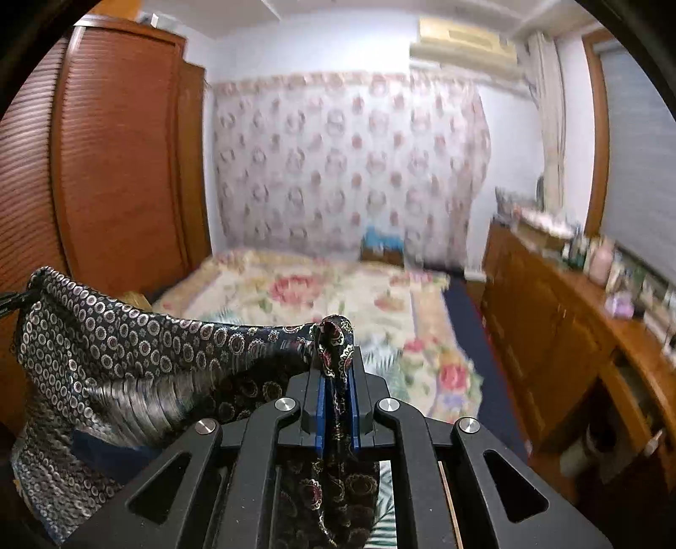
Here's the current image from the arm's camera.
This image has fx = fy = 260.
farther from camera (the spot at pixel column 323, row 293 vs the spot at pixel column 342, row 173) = spot at pixel column 342, row 173
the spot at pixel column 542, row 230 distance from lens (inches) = 44.5
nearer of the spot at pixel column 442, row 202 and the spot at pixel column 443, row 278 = spot at pixel column 443, row 278
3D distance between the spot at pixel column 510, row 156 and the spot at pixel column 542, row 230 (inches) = 34.5
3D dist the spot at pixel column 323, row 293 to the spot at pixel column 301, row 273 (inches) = 6.5
